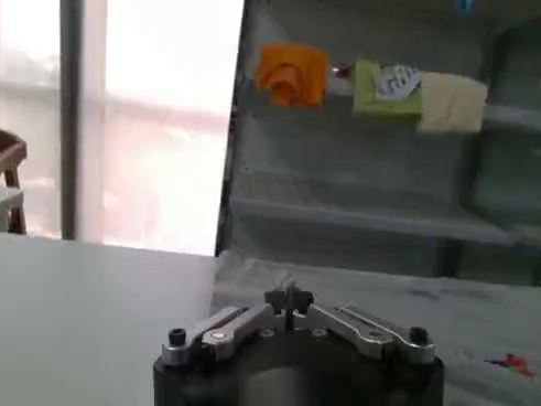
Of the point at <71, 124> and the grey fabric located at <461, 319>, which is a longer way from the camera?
The point at <71, 124>, by depth.
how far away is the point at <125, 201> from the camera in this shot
I'd say 5.3 feet.
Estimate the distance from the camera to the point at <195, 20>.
Somewhere near 4.7 feet.
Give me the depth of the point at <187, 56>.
I'd estimate 4.8 feet.
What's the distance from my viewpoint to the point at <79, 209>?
About 5.3 feet from the camera.
